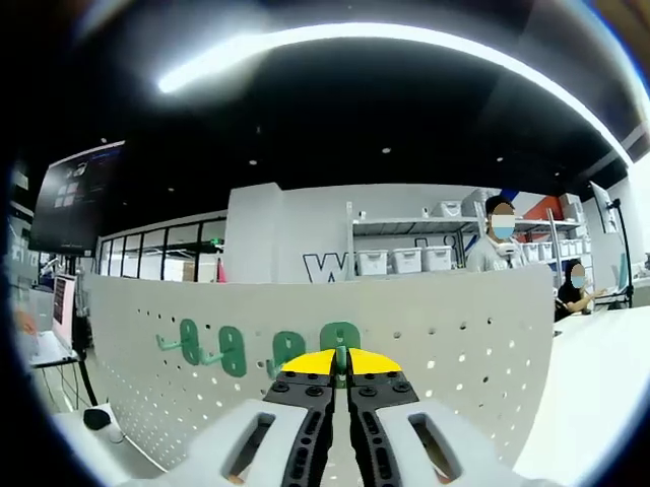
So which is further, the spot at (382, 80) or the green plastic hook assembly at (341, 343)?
spot at (382, 80)
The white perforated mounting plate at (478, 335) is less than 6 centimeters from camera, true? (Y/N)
N.
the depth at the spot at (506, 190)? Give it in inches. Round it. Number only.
110
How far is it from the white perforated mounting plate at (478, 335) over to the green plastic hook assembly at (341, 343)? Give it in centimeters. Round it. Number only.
11
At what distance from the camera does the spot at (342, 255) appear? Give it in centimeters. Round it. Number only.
267
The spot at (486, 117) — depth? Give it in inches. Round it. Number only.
66
